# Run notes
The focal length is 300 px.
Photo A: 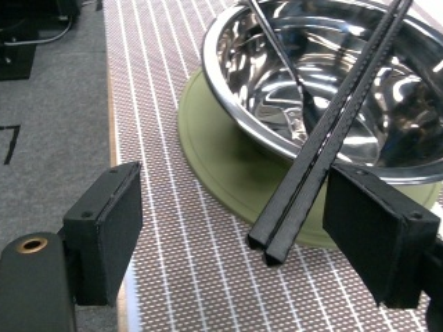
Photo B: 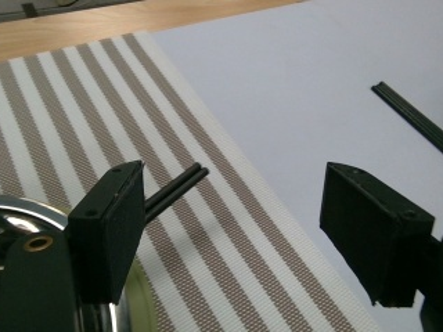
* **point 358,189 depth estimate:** 3.3 inches.
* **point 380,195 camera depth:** 3.2 inches.
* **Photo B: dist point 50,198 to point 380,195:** 7.5 inches.
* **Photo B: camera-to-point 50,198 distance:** 7.5 inches.
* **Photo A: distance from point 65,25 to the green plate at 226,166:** 58.2 inches.
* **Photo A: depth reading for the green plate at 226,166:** 6.4 inches.
